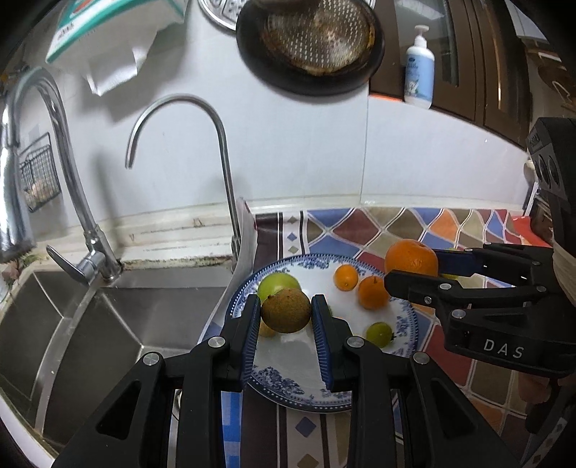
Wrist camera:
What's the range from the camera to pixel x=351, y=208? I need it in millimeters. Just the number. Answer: 379
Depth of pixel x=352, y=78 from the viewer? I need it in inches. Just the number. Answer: 9.9
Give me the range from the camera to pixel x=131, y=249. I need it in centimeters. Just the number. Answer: 38.1
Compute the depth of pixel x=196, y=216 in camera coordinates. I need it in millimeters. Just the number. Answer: 384
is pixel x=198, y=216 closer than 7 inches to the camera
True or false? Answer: False.
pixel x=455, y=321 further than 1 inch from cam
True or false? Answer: True.
